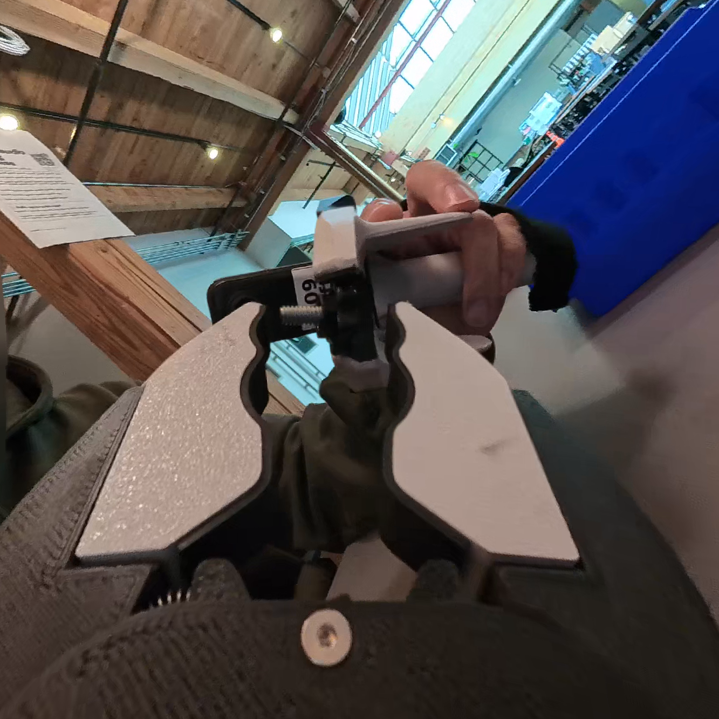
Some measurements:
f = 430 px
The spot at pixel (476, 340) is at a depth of 19.3 centimetres.
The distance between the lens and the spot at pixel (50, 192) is 100.2 centimetres.
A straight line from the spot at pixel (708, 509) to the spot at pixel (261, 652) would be 17.0 centimetres long.
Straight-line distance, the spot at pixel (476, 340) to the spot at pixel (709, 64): 23.8 centimetres.
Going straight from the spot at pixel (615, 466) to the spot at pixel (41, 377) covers 46.6 centimetres.
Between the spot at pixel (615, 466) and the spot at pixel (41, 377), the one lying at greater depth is the spot at pixel (41, 377).
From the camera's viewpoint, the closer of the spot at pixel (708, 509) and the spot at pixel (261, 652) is the spot at pixel (261, 652).
